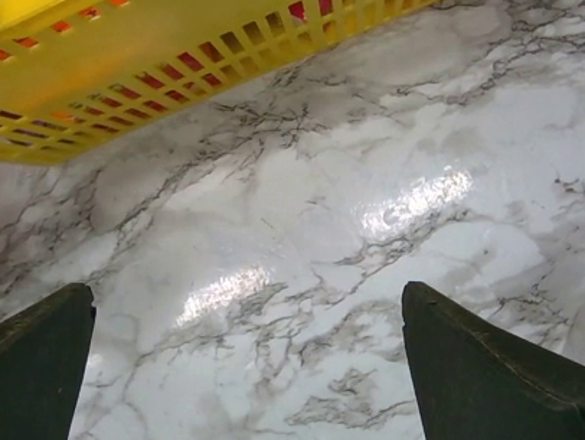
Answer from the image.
Operator: Depth estimate for pixel (480, 198), please. Use m. Roughly is fine.
Robot: 0.41 metres.
Operator: Is pixel (62, 29) in excess of 0.5 metres from the lens? (yes/no)
Robot: No.
Operator: What depth would a depth sensor at the camera report for pixel (71, 155) in m? Roughly is fine.
Robot: 0.45 metres.
Operator: What's the depth of pixel (343, 241) in this frame in m? Roughly is fine.
Robot: 0.42 metres.
Operator: Which one is deeper in the image, pixel (424, 394) or pixel (445, 114)?
Robot: Pixel (445, 114).
Operator: Compute the depth of pixel (378, 400) in camera coordinates. Use m. Roughly is fine.
Robot: 0.41 metres.
